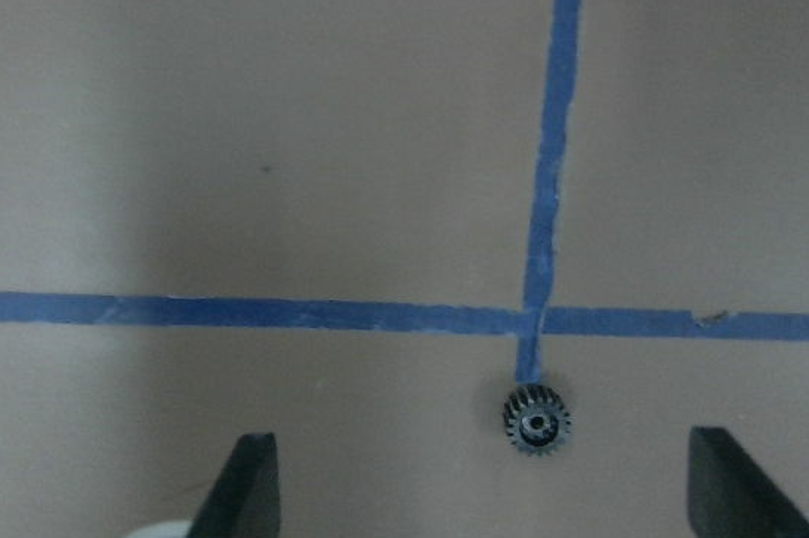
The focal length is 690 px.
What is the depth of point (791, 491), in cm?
24.9
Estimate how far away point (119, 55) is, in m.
0.213
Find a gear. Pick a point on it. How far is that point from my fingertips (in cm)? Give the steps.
Where the fingertips would meet: at (478, 446), depth ≈ 16.0 cm
Gear: at (537, 423), depth ≈ 23.6 cm
Forward = object depth − fingertip depth = 23.6 − 16.0 = 7.6 cm
Right of the fingertips ≈ 2.6 cm
Down from the fingertips ≈ 1.9 cm
Straight-line distance = √(forward² + right² + down²) = √(7.6² + 2.6² + 1.9²) = 8.3 cm
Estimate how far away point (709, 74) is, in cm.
22.6
